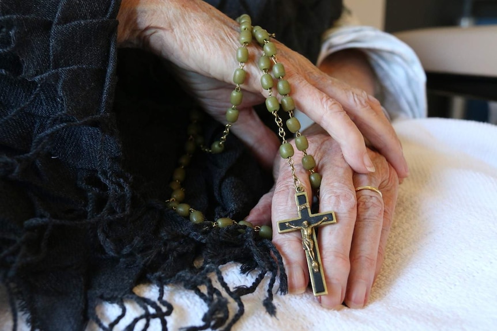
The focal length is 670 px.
Operator: Ignore everything else; how wide is the black crucifix at (309, 238)? Use m.
Robot: I'd say 0.030 m.
Operator: Ignore everything else; how wide is the gold corpus figure? Use m.
Robot: I'd say 0.017 m.
Operator: In three-dimensional space, how far apart are the black crucifix at (309, 238) and the rosary at (286, 152)? Use m.
Robot: I'd say 0.060 m.
Operator: How long is the black crucifix at (309, 238)? Use m.
Robot: close to 0.053 m
Operator: Report the longest visible dimension of the gold corpus figure. Use m.
Robot: My estimate is 0.027 m.
Operator: how far away is the black crucifix at (309, 238) from the camera in this shot
Use m.
Robot: Looks like 0.341 m.
